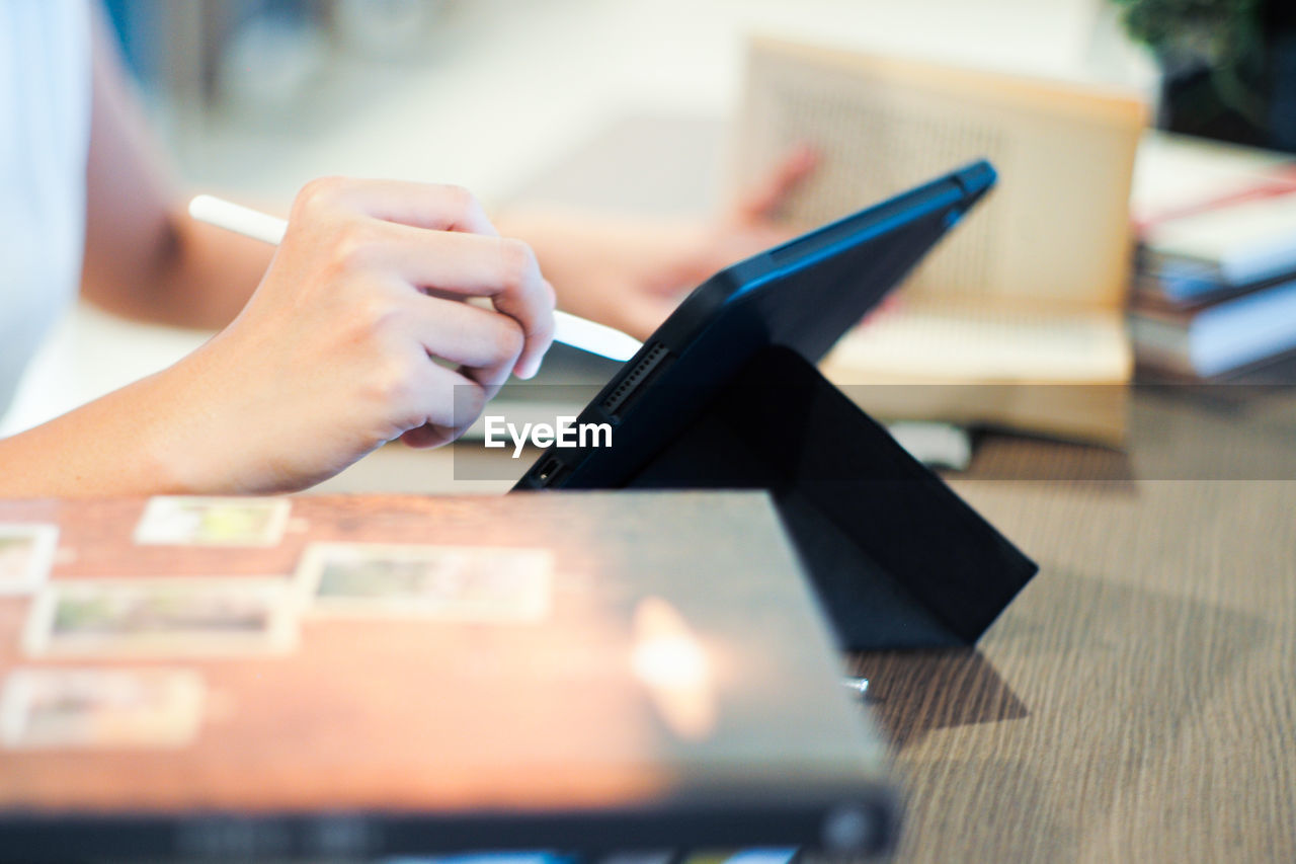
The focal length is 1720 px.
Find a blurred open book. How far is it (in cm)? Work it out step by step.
Position in the image: (991, 261)
Edge pixels: (770, 40), (1124, 424)
Size in the image = sqrt((1124 - 770)**2 + (424 - 40)**2) = 522 px
True size ~ 26.7 cm
Distance from the camera = focal length * true size / size in the image = 1720 * 26.7 / 522 = 88.0 cm
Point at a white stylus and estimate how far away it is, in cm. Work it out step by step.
Position in the image: (275, 234)
Edge pixels: (189, 203), (637, 350)
Size in the image = sqrt((637 - 189)**2 + (350 - 203)**2) = 472 px
True size ~ 15.6 cm
Distance from the camera = focal length * true size / size in the image = 1720 * 15.6 / 472 = 56.8 cm
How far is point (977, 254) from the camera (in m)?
0.892
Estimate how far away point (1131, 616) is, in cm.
60.4
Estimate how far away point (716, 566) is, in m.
0.420
